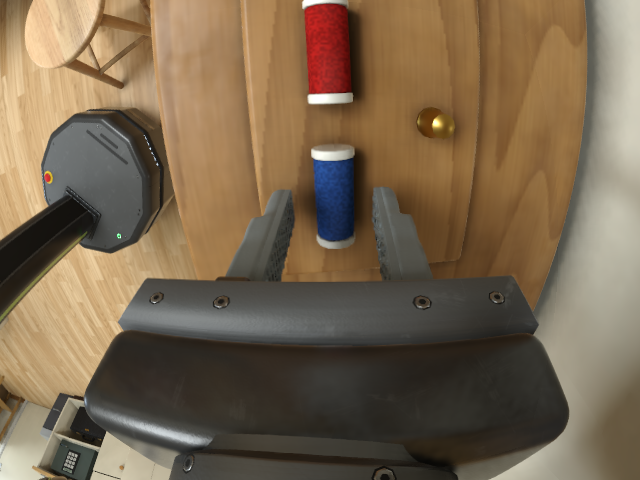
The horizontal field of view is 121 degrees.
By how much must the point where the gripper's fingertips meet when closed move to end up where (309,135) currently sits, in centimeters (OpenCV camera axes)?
(-1.3, -3.9, 0.0)

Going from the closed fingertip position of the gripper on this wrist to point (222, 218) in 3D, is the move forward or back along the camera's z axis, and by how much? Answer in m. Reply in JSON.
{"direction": "forward", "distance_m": 0.033}

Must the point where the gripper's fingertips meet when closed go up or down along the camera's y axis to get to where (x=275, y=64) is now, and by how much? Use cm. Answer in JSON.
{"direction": "up", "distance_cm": 7.5}

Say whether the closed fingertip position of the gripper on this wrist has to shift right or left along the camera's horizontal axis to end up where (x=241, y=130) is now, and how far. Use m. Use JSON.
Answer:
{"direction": "left", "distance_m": 0.054}

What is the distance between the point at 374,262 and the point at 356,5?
0.530 feet

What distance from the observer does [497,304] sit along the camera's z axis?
0.217 feet

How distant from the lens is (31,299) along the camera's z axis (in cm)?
133.1

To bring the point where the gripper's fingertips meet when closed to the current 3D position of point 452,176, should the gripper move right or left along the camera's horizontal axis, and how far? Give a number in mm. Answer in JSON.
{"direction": "right", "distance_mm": 77}

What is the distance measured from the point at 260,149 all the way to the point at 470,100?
0.426 feet

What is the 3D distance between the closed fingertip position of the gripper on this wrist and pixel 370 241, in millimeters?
48

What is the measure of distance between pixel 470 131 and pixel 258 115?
0.419 ft

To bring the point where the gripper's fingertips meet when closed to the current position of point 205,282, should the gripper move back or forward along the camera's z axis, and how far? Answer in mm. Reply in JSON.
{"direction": "back", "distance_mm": 82}

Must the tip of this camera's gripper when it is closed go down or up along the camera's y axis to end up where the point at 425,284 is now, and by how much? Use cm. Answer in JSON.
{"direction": "down", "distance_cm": 3.1}

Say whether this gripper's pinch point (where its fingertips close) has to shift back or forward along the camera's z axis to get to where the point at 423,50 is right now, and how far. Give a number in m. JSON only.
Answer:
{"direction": "back", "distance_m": 0.021}

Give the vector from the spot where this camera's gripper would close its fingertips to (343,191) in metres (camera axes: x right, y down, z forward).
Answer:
(0.005, -0.006, -0.005)

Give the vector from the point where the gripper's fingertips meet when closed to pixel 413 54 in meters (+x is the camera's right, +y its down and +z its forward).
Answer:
(0.045, -0.085, -0.020)

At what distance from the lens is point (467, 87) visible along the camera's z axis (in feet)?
0.498

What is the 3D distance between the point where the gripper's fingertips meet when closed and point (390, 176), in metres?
0.043

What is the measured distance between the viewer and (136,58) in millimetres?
846

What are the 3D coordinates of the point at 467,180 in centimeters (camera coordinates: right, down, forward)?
(9.6, -3.9, 18.0)
